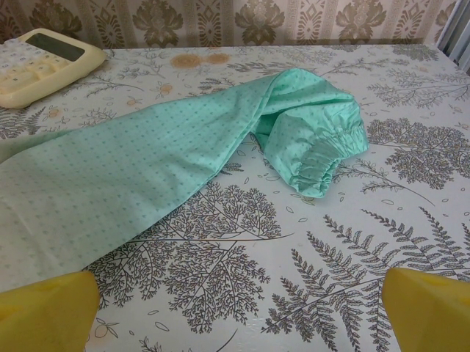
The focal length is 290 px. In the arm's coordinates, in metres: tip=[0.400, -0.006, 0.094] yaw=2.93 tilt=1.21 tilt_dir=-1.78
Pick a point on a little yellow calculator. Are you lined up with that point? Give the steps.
Little yellow calculator: pixel (41, 61)
Spot straight below the gripper: (242, 348)
Offset right in the image ≈ -0.218 m
Offset up in the image ≈ 0.277 m
Image right, in the arm's axes = (cos(yaw), sin(yaw)) = (cos(2.93), sin(2.93)) = (-0.978, 0.210)
Image up, in the arm's axes = (-sin(yaw), cos(yaw)) = (-0.210, -0.978)
Move = offset right × image right + offset up × image up = -0.218 × (-0.978, 0.210) + 0.277 × (-0.210, -0.978) = (0.155, -0.317) m
Target = tip + move = (0.400, -0.006) + (0.155, -0.317) = (0.555, -0.323) m
Distance to move = √(0.155² + (-0.317)²) = 0.353 m
Lined up (within 0.02 m)? 0.353 ≥ 0.02, so no
